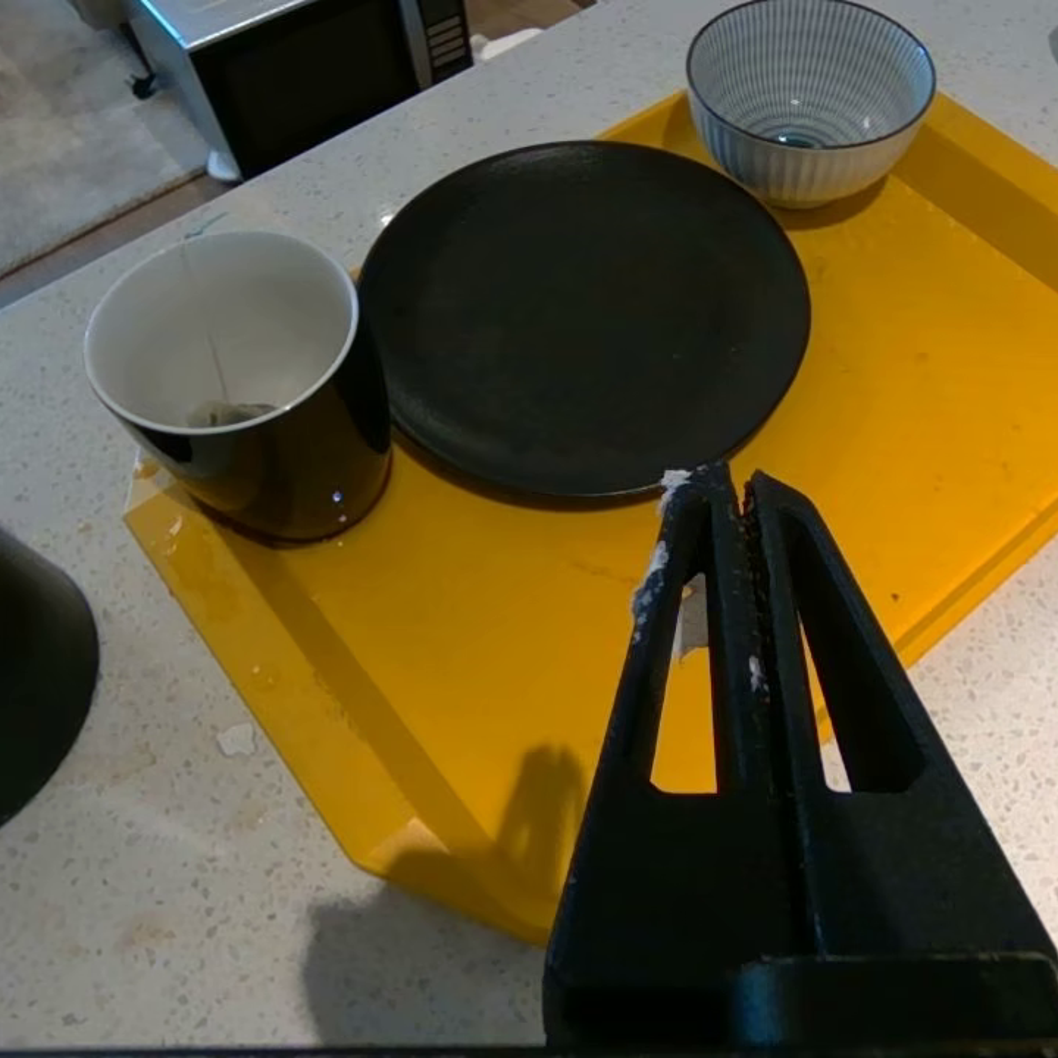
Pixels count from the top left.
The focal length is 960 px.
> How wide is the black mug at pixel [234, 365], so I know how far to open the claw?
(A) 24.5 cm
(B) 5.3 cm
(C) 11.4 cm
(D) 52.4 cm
(C)
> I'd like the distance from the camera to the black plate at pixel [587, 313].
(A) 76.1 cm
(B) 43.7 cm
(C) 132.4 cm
(B)
